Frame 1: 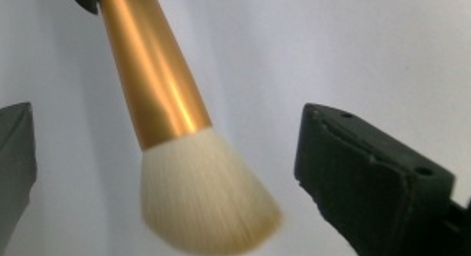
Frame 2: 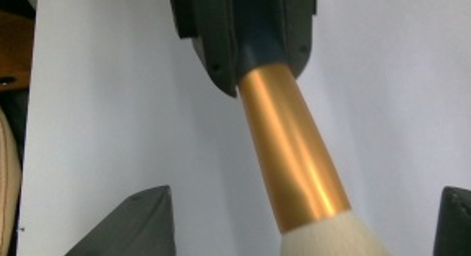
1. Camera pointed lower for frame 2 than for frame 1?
No.
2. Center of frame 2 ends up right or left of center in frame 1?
Left.
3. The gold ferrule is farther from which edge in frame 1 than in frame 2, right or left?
Right.
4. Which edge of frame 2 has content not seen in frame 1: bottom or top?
Top.
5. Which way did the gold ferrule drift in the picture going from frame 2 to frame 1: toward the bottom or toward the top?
Toward the top.
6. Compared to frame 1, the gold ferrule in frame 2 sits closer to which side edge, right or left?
Right.
